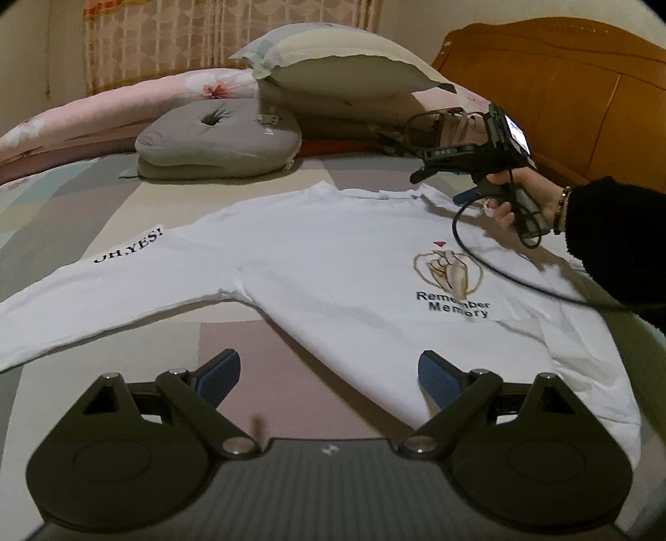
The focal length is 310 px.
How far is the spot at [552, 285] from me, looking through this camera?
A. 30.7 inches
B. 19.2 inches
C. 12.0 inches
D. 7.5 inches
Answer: C.
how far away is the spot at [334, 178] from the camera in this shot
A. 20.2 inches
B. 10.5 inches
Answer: A.
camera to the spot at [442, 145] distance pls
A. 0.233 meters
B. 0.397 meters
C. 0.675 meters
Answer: C.
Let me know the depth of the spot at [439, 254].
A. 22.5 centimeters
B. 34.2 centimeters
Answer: B.
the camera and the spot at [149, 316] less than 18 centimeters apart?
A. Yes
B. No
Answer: B.
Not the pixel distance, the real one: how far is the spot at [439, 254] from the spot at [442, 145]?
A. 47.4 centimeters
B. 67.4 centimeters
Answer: A.
